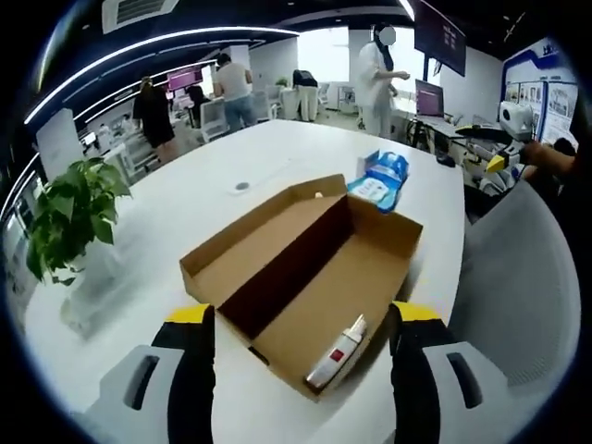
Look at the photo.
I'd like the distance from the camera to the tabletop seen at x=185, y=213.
The camera is 47.5cm from the tabletop seen at x=185, y=213.
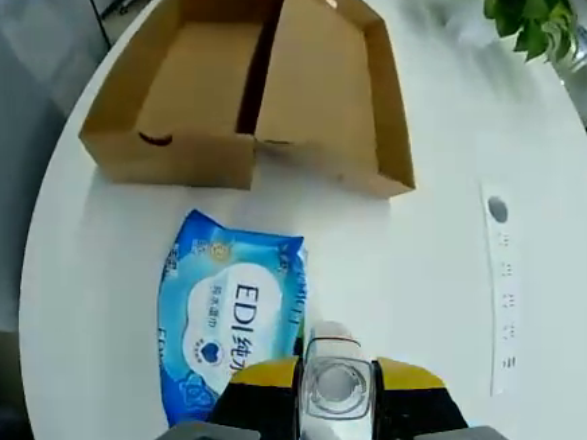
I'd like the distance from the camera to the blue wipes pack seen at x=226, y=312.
The camera is 20.9cm from the blue wipes pack seen at x=226, y=312.
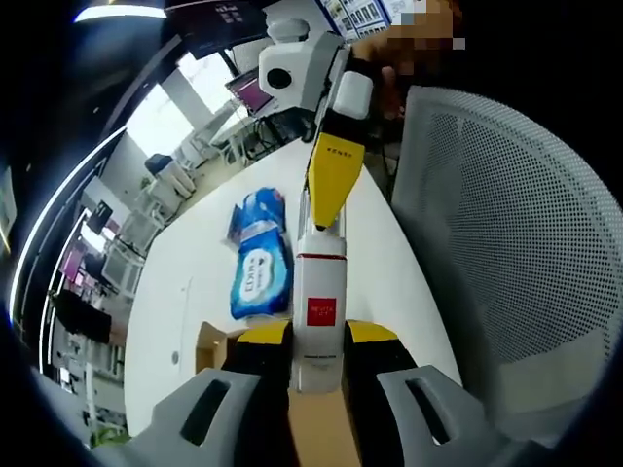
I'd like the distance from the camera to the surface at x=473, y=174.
The camera is 16.6cm from the surface at x=473, y=174.
